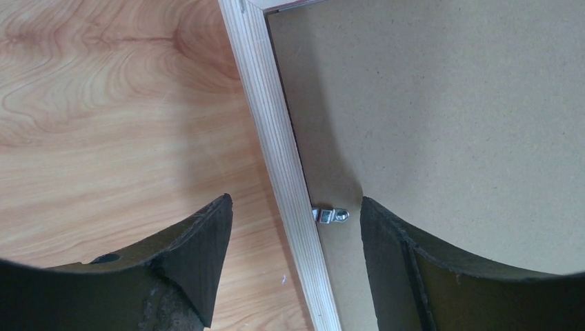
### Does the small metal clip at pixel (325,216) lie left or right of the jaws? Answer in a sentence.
Pretty sure it's right.

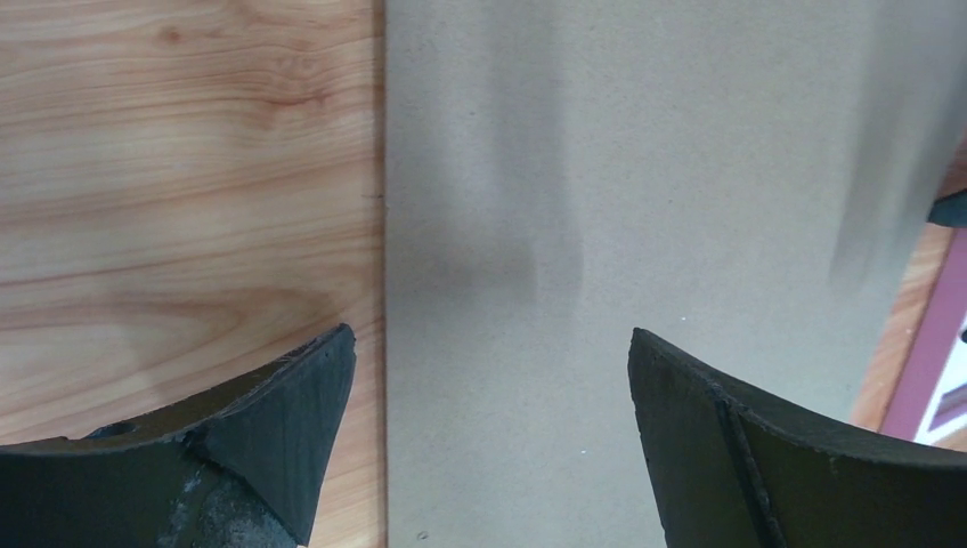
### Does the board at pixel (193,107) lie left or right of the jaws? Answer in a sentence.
Pretty sure it's left.

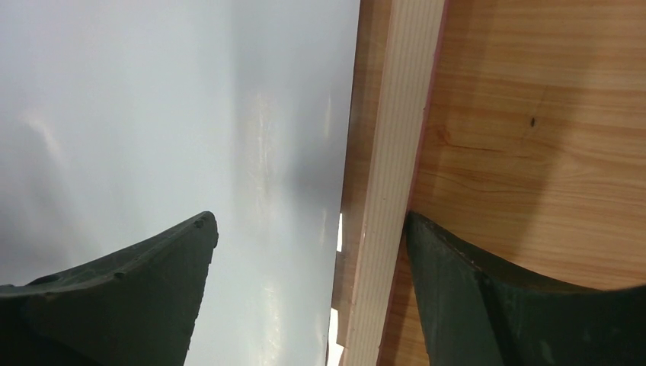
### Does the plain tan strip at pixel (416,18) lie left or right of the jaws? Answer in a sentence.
Pretty sure it's right.

